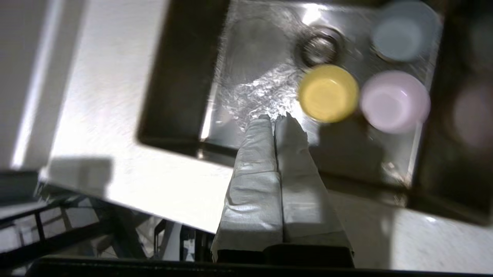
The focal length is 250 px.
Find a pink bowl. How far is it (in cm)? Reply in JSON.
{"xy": [394, 104], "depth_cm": 50.0}
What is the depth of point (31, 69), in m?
0.388
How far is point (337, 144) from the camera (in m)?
0.535
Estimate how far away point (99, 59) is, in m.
0.419
